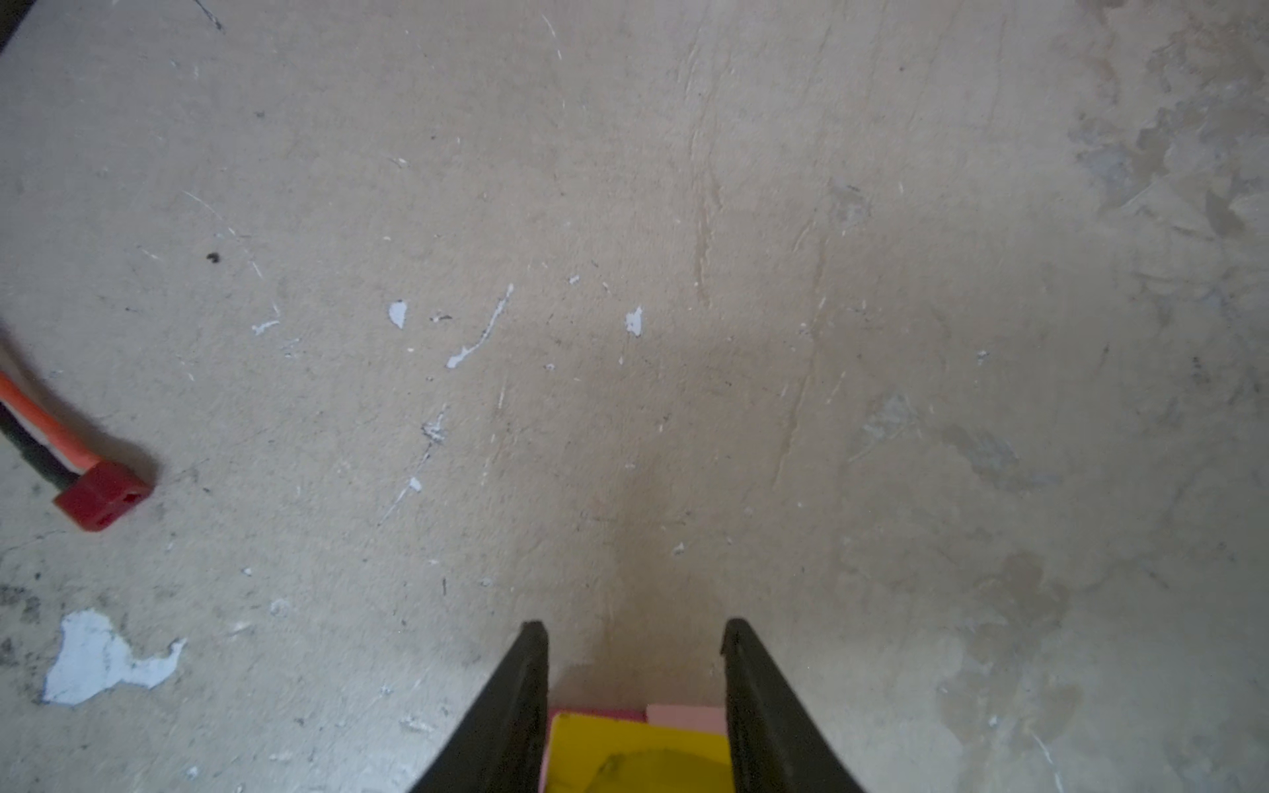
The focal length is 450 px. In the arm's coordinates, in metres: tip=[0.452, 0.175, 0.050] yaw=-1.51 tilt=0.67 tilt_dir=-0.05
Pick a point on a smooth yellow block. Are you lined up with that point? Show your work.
Smooth yellow block: at (638, 749)
Where the gripper would land if lowered vertically: (618, 607)
Offset right in the picture: about 0.002 m
Offset up in the picture: about -0.019 m
Picture right, in the arm's axes = (cos(yaw), sin(yaw)) = (cos(-1.51), sin(-1.51)) = (0.061, -0.998)
Picture up, in the arm's axes = (-sin(yaw), cos(yaw)) = (0.998, 0.061)
Move = offset right * picture right + offset up * picture up = 0.002 * (0.061, -0.998) + (-0.019) * (0.998, 0.061) = (-0.019, -0.003) m
Goal = tip + move = (0.452, 0.175) + (-0.019, -0.003) = (0.433, 0.172) m
Distance to move = sqrt((-0.019)^2 + (-0.003)^2) = 0.019 m
Lined up (within 0.02 m)? 0.019 < 0.02, so yes
